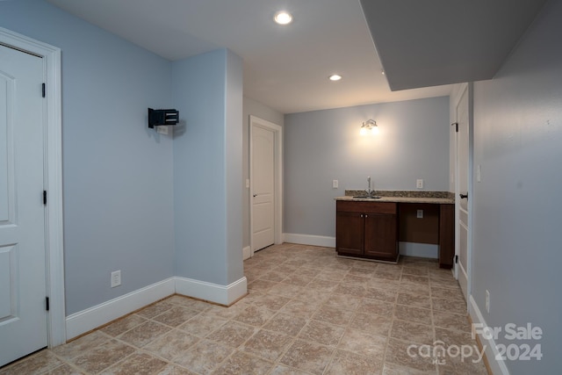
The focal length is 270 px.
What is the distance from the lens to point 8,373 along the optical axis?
1.65 metres

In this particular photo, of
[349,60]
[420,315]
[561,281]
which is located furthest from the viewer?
[349,60]

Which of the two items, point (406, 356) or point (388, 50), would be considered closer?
point (388, 50)

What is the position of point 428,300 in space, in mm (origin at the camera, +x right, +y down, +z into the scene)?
(1424, 1097, 2635)

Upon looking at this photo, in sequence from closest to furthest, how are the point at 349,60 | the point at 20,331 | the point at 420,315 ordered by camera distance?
the point at 20,331
the point at 420,315
the point at 349,60

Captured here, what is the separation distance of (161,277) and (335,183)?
3094 mm

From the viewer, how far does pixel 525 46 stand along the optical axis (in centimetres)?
121

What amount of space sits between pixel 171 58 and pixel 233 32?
2.83 ft

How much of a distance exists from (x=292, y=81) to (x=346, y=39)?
3.64ft

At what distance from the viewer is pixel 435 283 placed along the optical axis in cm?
308

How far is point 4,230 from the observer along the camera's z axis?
5.68ft

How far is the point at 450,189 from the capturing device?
3.80 m

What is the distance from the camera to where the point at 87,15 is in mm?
2037

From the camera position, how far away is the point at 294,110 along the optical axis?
483 cm

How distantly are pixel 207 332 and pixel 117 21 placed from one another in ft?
8.26

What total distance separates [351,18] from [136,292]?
293 cm

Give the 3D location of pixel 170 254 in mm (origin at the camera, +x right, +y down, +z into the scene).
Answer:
(-1149, 696, 2838)

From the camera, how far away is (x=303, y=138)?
196 inches

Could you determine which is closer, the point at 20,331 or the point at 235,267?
the point at 20,331

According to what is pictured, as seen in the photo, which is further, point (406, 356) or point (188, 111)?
point (188, 111)

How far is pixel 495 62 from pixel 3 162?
117 inches

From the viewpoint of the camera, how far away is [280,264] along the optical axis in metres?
3.80

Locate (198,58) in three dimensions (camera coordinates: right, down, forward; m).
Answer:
(-0.82, -1.27, 2.68)
